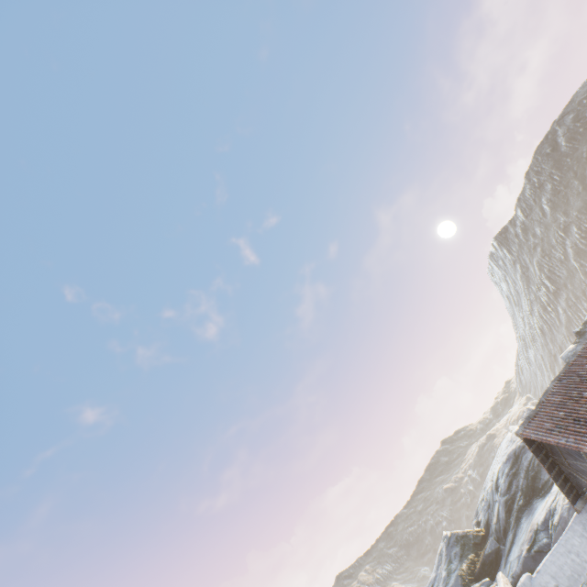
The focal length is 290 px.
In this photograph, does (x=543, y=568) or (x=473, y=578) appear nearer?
(x=543, y=568)

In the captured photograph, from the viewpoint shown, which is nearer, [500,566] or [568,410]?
[568,410]

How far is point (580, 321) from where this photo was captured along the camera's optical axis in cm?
7725

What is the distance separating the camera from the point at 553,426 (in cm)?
1219

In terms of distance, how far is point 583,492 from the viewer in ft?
42.2

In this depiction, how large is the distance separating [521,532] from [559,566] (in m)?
12.5

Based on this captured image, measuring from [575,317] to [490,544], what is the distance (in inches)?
3265

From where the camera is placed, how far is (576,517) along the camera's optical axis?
515 inches

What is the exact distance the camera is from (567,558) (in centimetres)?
1249

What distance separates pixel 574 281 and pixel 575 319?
10.4 meters

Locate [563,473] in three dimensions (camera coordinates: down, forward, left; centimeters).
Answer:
(805, 1310, -1206)

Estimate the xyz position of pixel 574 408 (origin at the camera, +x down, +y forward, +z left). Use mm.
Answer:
(4804, 12250, -11733)

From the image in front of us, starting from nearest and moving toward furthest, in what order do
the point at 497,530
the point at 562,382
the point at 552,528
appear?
the point at 562,382 → the point at 552,528 → the point at 497,530

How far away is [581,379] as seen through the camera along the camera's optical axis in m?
13.3

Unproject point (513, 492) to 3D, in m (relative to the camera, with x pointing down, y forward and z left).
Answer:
(16.62, 24.45, -18.30)

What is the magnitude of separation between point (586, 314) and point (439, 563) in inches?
3196

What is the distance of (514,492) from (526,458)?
300 cm

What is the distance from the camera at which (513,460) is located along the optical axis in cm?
2614

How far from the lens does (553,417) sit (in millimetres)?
12602

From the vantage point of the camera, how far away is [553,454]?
13.0 m

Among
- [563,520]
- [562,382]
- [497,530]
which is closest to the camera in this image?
[562,382]

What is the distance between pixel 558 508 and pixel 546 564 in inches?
242

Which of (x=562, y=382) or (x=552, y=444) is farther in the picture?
(x=562, y=382)
